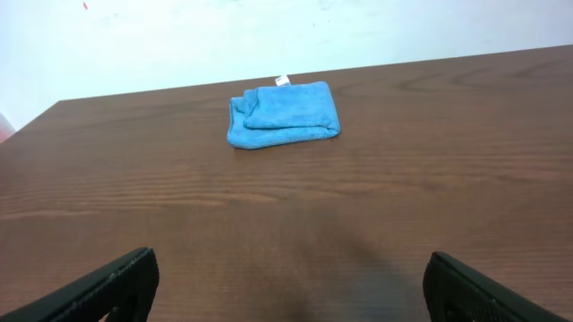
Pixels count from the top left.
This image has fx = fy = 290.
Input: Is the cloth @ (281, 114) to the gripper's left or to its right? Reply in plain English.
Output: Aligning the TCP with the cloth requires a shift to the left.
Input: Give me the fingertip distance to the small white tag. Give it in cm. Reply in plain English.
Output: The Euclidean distance from the gripper fingertips to the small white tag is 44.0 cm.
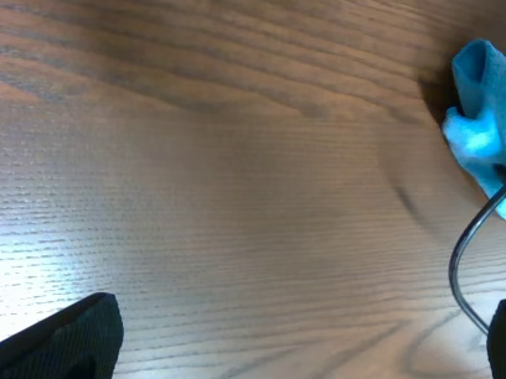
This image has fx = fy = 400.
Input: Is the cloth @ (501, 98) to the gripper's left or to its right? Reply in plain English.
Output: Aligning the TCP with the cloth @ (501, 98) requires a shift to the right.
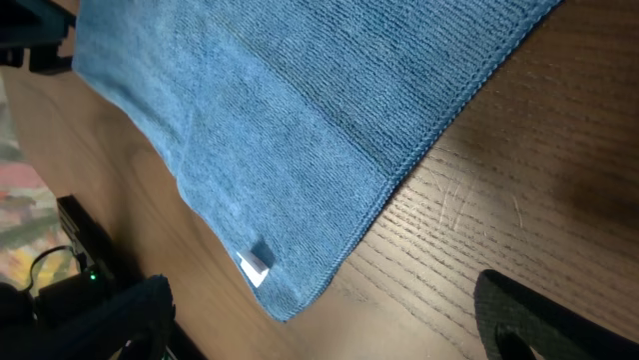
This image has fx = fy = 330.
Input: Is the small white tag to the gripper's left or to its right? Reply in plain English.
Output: Aligning the TCP with the small white tag requires a shift to the left.
